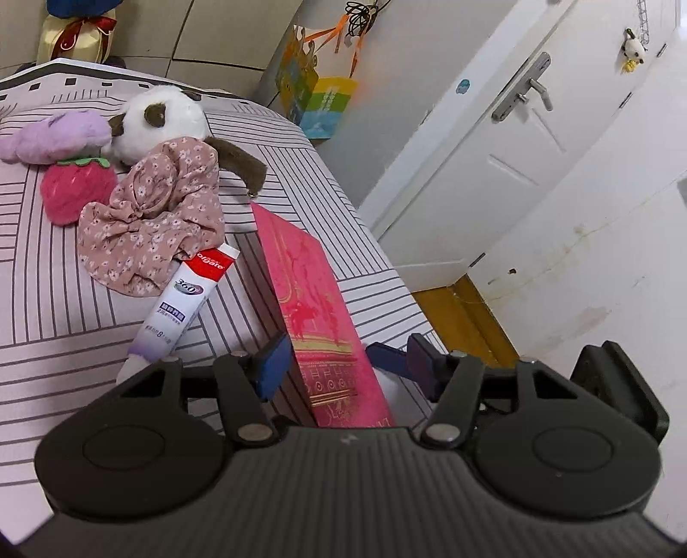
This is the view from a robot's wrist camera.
<question>If I'm looking through this camera, how far away is the point at (97, 322), in centimetres? A rough figure will do.</question>
<answer>14 cm</answer>
<question>How far back from the lens is the point at (548, 30), in centimetres? A rough figure will do.</question>
<answer>45 cm</answer>
<question>Is the point at (530, 159) more in the foreground than the point at (417, 406)?</question>
<answer>No</answer>
<question>How far back from the lens is the point at (122, 172), in centimetres? A rough figure will do.</question>
<answer>21 cm</answer>
